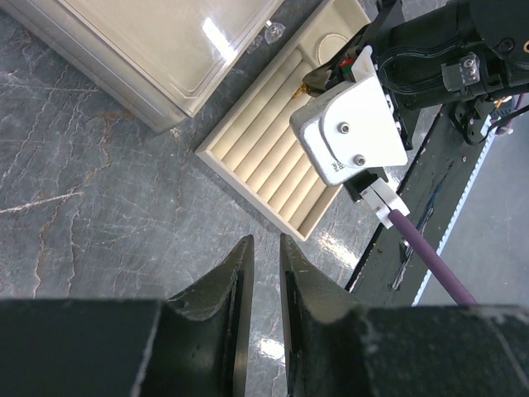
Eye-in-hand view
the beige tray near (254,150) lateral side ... left
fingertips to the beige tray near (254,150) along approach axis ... 0.147m
